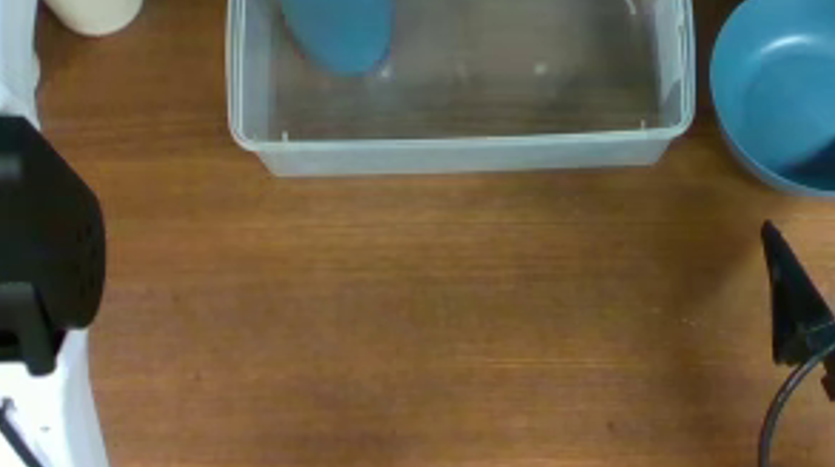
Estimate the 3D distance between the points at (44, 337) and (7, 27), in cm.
13.2
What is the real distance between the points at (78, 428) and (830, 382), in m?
0.40
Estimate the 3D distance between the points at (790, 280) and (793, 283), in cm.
0.3
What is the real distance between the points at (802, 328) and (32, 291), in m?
0.39
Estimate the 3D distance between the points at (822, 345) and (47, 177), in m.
0.42
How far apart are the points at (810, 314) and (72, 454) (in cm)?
38.0
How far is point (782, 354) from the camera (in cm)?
72.9
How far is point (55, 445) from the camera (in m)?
0.59
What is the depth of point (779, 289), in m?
0.75
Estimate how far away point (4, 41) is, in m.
0.52
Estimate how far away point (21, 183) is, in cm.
49.3
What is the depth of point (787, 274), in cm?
72.0
